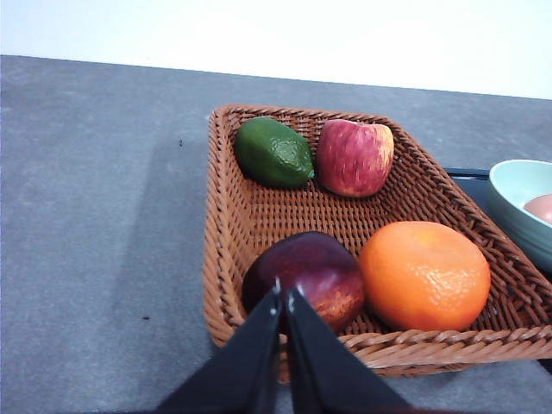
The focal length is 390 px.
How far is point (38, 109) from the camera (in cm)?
47.4
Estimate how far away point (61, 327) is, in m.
0.237
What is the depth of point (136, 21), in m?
0.617
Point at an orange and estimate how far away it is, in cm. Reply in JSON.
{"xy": [423, 275], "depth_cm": 21.5}
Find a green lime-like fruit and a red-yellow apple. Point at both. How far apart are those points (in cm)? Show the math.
Green lime-like fruit: at (273, 153), depth ≈ 34.5 cm
Red-yellow apple: at (354, 159), depth ≈ 33.6 cm
Difference across the image ≈ 7.0 cm
Depth difference = 34.5 − 33.6 = 0.9 cm
Straight-line distance = √(difference across the image² + depth difference²) = √(7.0² + 0.9²) = 7.1 cm
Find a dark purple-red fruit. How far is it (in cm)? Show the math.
Pixel: (307, 277)
Opposite edges: (250, 267), (362, 288)
Apparent span = √((362 − 250)² + (288 − 267)²) = 114 px
True span ≈ 6.2 cm
Distance = focal length × true span / apparent span = 390 × 6.2 / 114 = 21.2 cm
